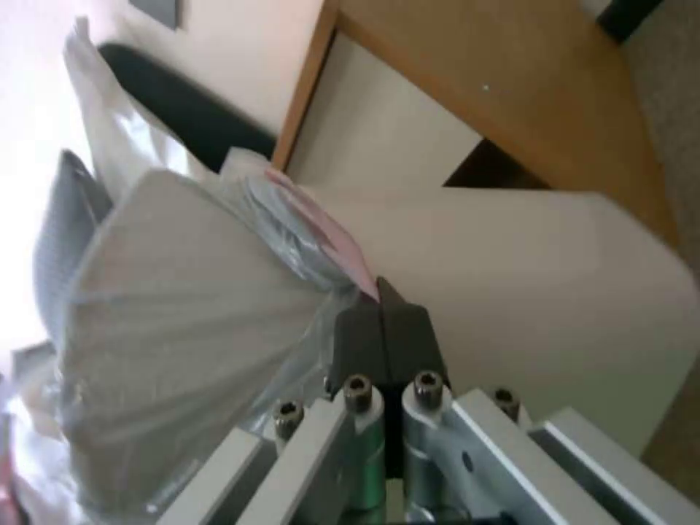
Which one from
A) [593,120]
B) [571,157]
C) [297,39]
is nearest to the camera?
[571,157]

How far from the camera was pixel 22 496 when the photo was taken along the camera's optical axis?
41.9cm

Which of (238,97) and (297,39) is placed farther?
(238,97)

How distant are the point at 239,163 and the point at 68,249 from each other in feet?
1.09

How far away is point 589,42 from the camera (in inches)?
19.57

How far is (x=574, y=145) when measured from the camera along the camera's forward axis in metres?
0.37

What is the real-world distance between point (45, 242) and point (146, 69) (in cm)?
32.0

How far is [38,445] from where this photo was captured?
387mm

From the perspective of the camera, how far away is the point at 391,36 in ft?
0.93

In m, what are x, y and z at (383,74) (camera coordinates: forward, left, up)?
(0.299, -0.026, 0.120)

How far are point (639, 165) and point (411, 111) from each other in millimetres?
312

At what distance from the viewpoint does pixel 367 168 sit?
0.37 m

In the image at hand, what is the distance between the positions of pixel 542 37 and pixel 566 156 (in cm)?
14.5

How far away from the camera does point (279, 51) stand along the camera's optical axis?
0.69m

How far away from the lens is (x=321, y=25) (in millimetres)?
266

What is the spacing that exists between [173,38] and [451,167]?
0.64 meters

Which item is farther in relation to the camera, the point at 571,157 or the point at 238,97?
the point at 238,97

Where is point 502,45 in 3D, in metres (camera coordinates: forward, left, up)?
(0.368, -0.156, 0.170)

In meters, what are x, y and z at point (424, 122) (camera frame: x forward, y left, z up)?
(0.324, -0.065, 0.096)

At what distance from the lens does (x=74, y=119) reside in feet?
2.26

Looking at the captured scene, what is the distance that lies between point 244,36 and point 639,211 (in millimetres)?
661

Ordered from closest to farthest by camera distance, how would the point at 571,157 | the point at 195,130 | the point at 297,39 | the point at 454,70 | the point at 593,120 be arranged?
the point at 454,70
the point at 571,157
the point at 593,120
the point at 297,39
the point at 195,130

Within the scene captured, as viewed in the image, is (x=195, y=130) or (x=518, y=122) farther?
(x=195, y=130)
